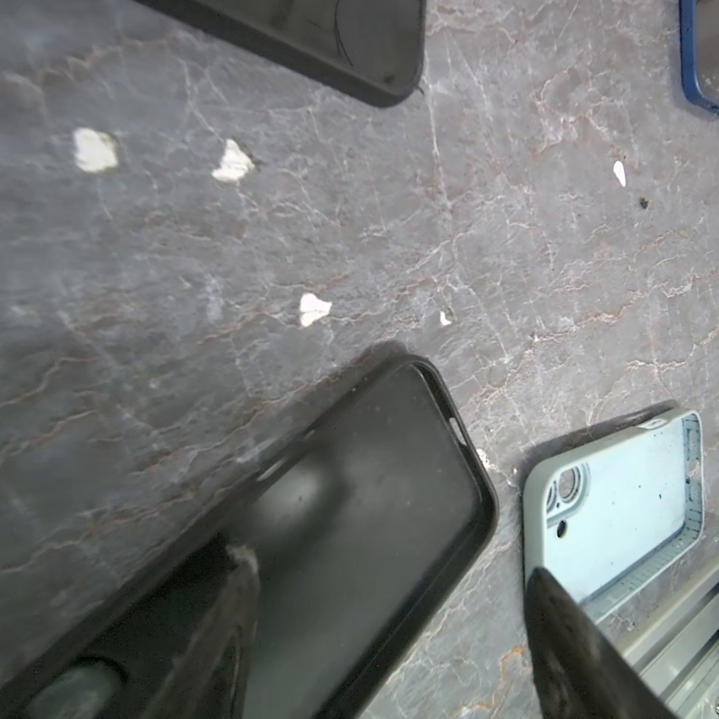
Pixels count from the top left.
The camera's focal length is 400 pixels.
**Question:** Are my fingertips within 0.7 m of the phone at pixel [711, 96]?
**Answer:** yes

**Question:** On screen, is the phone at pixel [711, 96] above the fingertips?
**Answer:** yes

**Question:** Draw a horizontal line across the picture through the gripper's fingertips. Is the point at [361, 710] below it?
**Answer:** yes

